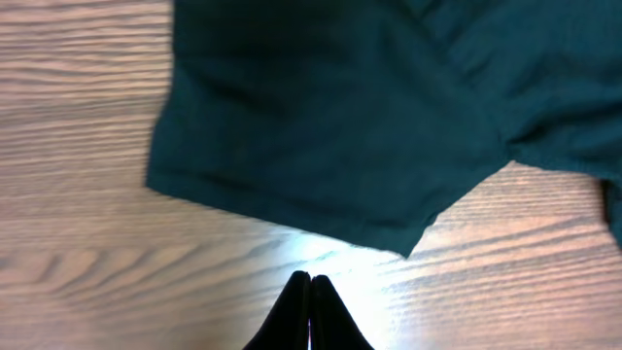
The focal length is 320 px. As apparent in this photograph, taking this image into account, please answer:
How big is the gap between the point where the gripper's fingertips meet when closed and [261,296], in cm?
12.8

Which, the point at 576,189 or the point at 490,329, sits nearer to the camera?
the point at 576,189

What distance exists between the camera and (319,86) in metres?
0.149

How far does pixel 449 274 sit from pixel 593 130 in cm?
11.0

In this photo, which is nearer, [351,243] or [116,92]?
[116,92]

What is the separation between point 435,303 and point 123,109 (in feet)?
0.726

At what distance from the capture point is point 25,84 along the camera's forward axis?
150 mm

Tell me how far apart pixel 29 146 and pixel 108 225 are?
57 mm

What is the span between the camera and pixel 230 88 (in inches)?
5.88

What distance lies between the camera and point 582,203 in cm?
17.7

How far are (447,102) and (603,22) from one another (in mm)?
71

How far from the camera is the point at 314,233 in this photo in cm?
18.6

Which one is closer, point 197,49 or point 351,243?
point 197,49

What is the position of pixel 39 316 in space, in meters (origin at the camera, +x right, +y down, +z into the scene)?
(-0.193, 0.099, 0.221)

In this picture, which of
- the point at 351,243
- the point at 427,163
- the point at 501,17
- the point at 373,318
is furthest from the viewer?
the point at 373,318

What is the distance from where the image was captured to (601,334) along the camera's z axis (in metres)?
0.225

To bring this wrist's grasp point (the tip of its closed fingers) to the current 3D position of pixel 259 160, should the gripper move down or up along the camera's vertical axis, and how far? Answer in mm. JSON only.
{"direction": "up", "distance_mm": 42}

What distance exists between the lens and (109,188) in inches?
6.89

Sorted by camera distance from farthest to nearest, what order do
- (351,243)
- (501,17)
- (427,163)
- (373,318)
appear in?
1. (373,318)
2. (351,243)
3. (427,163)
4. (501,17)

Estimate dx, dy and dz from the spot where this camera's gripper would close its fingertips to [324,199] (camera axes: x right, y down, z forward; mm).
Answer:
(7, -21, 79)

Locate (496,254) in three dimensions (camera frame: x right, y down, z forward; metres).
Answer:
(0.113, 0.048, 0.193)

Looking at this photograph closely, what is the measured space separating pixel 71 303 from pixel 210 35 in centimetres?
20.7

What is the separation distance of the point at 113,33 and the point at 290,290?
0.139m

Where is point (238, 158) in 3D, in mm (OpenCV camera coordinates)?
(-38, -9, 164)

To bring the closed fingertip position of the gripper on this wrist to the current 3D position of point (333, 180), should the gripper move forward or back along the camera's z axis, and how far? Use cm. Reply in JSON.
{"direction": "forward", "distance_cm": 7.5}

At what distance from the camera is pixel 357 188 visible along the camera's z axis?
17.2cm

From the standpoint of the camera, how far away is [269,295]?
0.689ft
